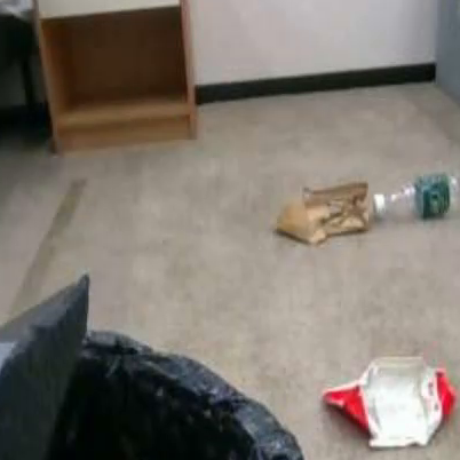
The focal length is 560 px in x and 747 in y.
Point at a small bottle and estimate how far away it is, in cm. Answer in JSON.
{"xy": [431, 195], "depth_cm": 110.0}
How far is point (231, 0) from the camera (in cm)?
178.2
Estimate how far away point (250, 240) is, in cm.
109.4
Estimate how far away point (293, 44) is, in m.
1.85
